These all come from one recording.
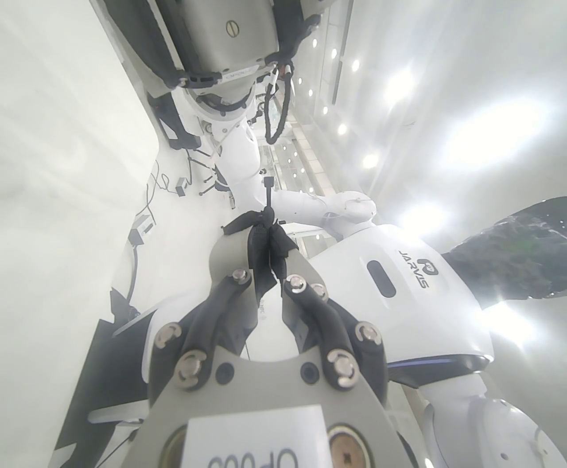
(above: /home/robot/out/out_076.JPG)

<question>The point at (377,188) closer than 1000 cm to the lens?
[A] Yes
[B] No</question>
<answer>A</answer>
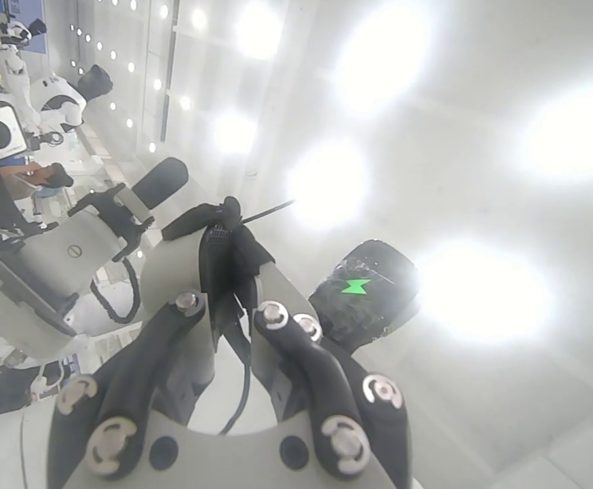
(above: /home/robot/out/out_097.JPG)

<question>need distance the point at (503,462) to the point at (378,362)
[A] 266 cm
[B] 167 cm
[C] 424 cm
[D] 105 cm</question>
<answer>D</answer>
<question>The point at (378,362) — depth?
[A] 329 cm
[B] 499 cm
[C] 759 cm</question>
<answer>A</answer>
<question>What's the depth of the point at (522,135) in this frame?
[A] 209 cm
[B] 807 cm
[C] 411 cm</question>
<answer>A</answer>
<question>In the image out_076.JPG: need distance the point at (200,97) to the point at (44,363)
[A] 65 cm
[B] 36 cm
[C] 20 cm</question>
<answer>B</answer>
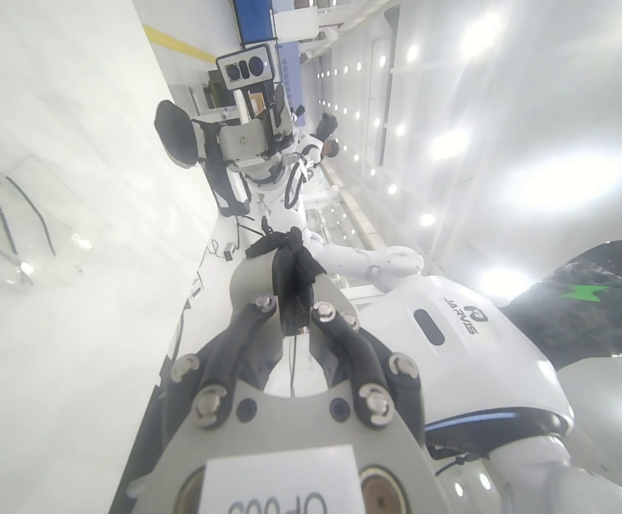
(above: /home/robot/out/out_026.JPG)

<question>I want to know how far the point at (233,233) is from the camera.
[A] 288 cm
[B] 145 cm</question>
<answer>A</answer>
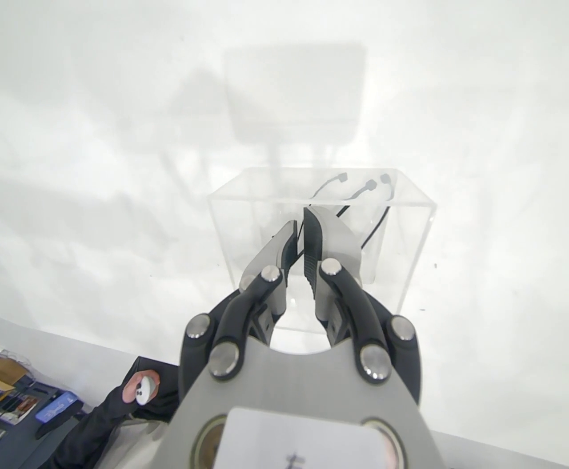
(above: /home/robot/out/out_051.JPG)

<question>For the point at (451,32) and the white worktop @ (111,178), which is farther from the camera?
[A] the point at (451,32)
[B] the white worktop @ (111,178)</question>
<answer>B</answer>
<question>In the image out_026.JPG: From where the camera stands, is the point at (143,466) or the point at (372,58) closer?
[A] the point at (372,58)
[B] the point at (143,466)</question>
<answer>B</answer>
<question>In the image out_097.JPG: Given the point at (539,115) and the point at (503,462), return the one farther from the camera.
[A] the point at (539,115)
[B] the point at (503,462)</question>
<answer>B</answer>
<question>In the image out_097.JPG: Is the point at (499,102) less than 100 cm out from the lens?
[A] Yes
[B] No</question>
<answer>B</answer>
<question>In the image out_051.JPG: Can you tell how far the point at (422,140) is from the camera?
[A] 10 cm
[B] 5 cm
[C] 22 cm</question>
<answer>A</answer>
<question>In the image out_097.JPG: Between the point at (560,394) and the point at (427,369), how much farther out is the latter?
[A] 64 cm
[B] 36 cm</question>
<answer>A</answer>
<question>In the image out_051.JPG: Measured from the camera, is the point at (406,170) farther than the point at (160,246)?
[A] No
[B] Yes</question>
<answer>A</answer>
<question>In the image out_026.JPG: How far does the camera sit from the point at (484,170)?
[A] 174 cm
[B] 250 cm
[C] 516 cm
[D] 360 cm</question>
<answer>D</answer>
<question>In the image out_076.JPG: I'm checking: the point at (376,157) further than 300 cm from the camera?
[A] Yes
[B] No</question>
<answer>A</answer>
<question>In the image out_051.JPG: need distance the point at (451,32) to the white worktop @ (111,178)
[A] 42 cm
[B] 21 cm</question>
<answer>B</answer>
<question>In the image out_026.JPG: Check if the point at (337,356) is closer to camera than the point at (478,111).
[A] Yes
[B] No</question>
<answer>A</answer>
